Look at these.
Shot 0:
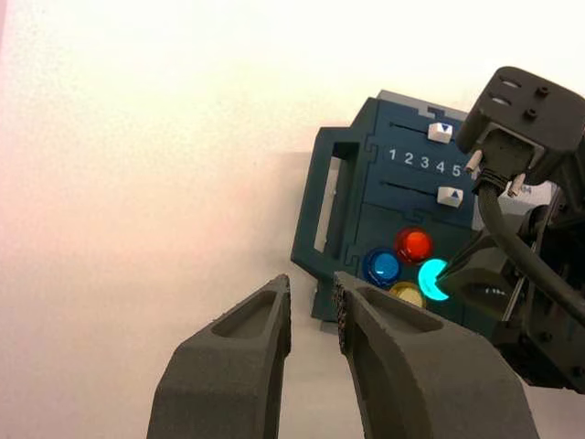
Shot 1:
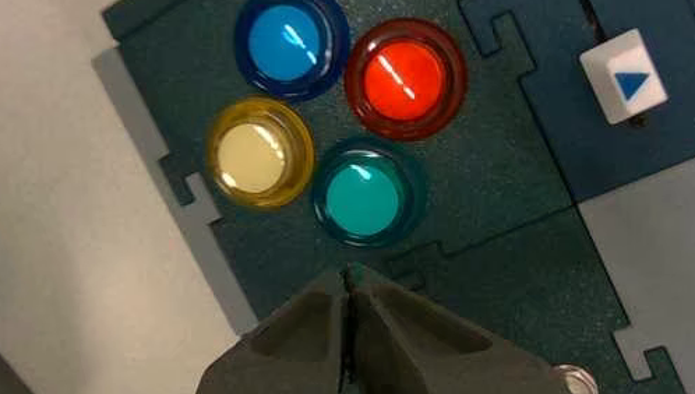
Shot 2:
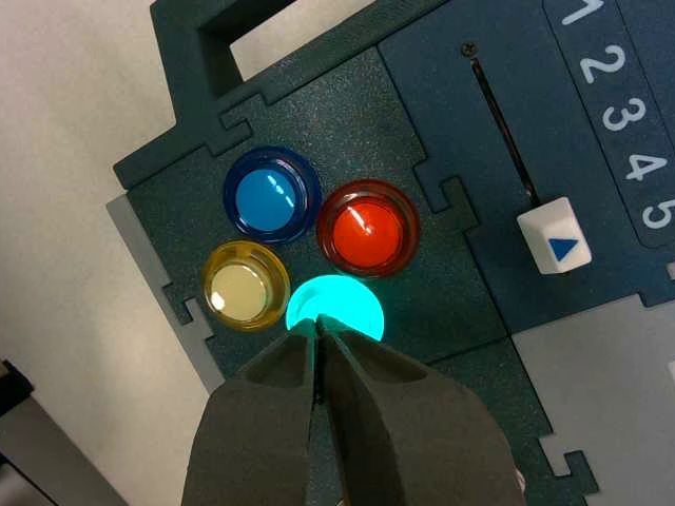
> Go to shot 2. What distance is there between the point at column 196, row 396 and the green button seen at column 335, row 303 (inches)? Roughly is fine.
7in
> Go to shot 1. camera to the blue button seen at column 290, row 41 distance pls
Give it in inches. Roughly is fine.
Estimated at 6in.
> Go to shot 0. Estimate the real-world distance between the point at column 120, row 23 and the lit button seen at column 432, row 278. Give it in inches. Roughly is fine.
Roughly 16in in a straight line.
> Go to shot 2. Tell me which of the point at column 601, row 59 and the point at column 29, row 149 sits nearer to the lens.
Looks like the point at column 601, row 59.
